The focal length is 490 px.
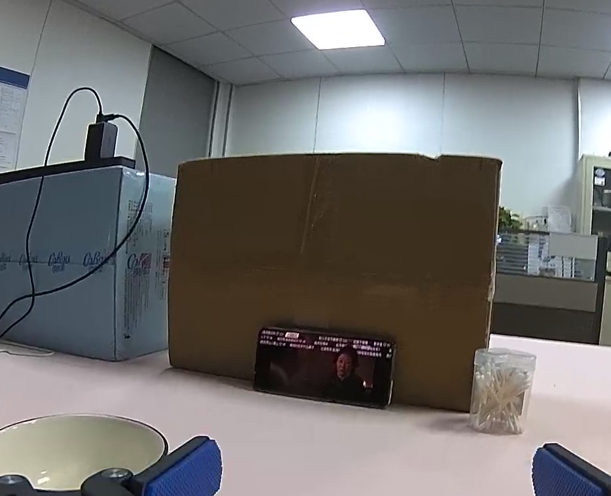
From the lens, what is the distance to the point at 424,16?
127.23 inches

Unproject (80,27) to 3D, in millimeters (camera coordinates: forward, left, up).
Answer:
(3208, 1761, 1742)

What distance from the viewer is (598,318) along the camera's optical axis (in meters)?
2.097

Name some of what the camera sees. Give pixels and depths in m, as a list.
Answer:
- bowl [73,450]: 0.274 m
- phone [325,366]: 0.537 m
- cardboard box [332,277]: 0.562 m

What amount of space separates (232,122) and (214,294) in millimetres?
4765

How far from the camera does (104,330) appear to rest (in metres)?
0.669

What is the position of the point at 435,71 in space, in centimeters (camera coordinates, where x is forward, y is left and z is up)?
(425.7, -114.0, 168.1)

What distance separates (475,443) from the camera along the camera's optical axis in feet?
1.309

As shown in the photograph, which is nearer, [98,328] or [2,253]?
[98,328]

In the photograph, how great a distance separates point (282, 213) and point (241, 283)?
0.101 metres

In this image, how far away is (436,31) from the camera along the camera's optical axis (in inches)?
135.59

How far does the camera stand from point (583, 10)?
2.611 meters

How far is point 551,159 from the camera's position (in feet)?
12.512

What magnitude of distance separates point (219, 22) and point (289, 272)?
3617 millimetres

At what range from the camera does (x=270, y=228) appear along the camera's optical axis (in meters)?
0.598

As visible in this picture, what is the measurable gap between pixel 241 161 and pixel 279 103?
4.519 metres

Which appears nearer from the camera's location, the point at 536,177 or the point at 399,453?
the point at 399,453
